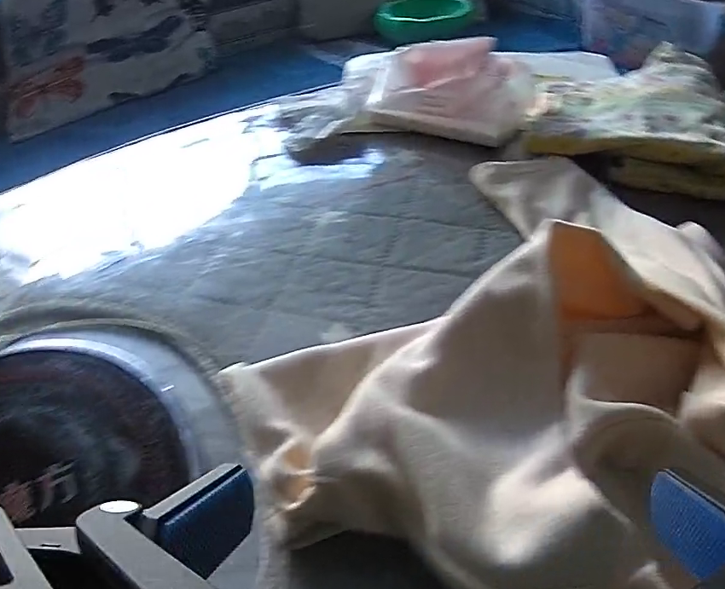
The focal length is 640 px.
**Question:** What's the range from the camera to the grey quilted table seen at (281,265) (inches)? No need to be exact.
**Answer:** 15 in.

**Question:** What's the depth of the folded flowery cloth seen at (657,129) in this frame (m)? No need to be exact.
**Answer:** 0.45 m.

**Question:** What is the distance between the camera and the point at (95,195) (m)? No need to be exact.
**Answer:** 0.47 m.

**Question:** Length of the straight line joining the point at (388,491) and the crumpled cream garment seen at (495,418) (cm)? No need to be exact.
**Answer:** 5 cm.

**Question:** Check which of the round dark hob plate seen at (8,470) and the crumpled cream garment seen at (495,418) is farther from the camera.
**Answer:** The round dark hob plate.

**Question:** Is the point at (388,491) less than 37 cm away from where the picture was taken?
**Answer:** Yes.

